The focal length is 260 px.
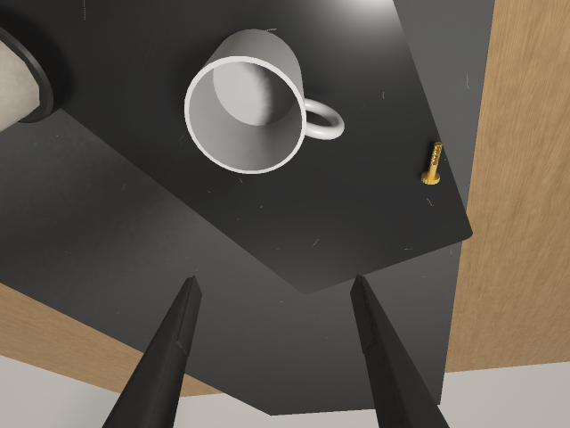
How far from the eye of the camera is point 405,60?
0.764 feet

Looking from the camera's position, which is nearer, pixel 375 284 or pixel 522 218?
pixel 375 284

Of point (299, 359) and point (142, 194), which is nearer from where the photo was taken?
point (142, 194)

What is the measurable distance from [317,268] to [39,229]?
0.427 metres

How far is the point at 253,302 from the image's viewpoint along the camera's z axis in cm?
53.7

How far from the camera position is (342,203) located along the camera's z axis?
13.75 inches

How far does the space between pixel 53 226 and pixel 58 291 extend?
20.9 cm

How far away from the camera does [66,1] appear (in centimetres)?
20.7

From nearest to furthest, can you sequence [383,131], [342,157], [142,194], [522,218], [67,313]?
[383,131] → [342,157] → [142,194] → [67,313] → [522,218]

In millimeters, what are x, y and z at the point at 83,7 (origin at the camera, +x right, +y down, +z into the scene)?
(-159, -163, 209)

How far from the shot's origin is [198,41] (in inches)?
8.83

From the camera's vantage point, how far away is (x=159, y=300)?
53.2 centimetres

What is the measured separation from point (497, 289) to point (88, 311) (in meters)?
2.673

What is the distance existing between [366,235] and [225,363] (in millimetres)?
649

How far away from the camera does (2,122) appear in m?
0.208

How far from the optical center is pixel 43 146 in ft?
0.970

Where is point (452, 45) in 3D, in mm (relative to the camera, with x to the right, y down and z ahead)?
(143, -144, 225)

